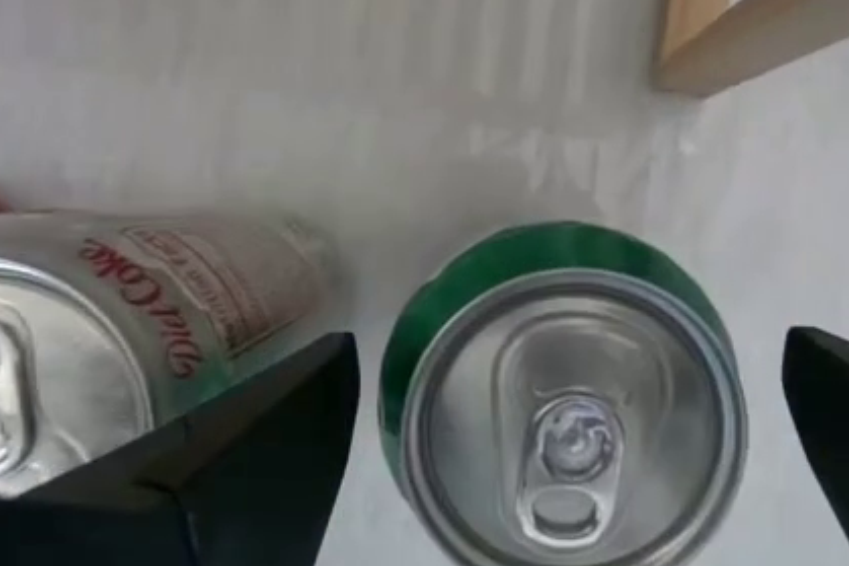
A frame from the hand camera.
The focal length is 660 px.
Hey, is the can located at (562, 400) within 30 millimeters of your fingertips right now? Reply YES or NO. YES
